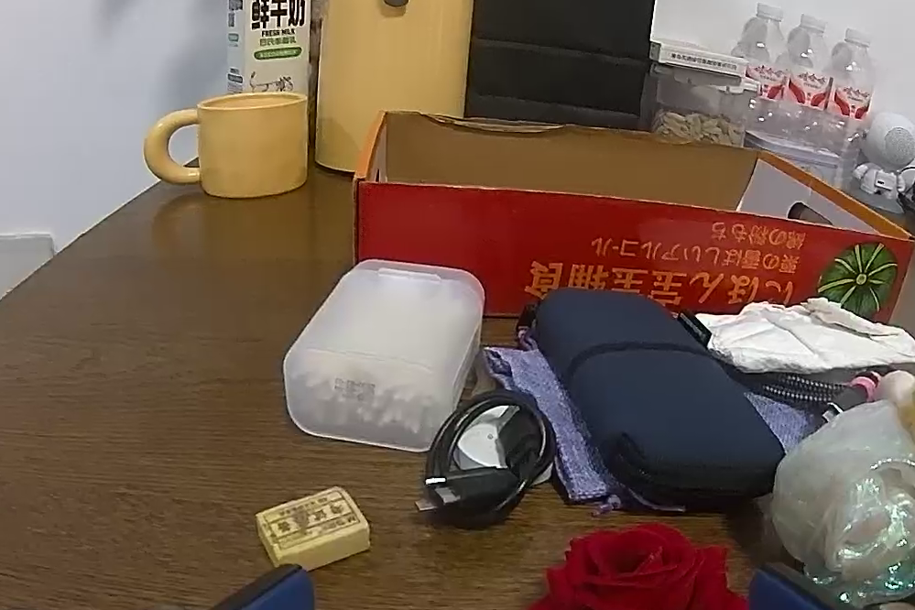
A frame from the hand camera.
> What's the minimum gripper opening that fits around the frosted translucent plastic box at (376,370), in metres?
Around 0.065 metres across.
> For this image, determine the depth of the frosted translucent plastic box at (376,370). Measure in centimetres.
23.9 centimetres, roughly.
